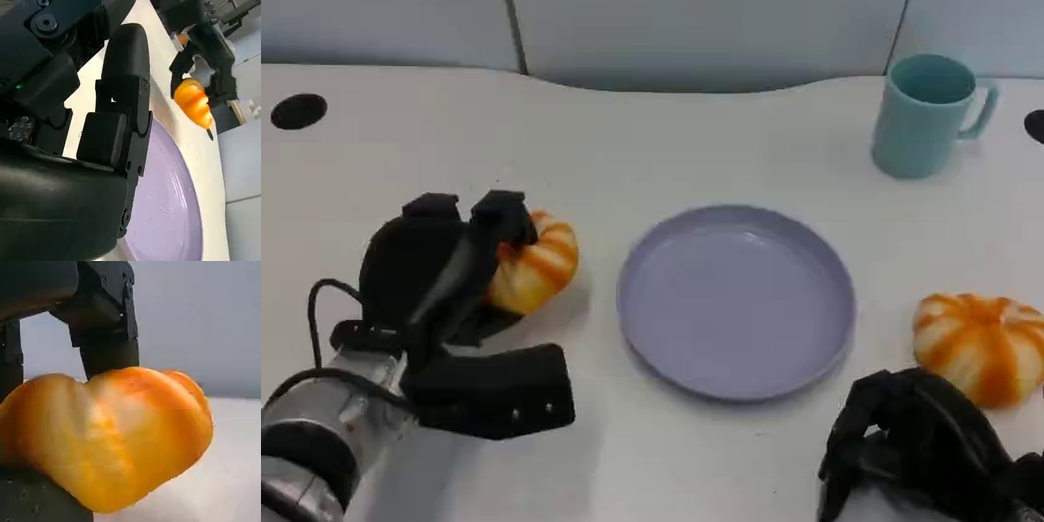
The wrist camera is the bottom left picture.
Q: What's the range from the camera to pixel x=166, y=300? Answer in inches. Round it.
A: 15 in
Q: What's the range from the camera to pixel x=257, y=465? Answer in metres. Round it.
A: 0.27 m
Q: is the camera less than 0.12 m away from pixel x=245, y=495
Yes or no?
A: no
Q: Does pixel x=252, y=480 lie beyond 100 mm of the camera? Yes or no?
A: yes
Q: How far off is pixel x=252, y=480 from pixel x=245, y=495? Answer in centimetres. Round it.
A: 2 cm
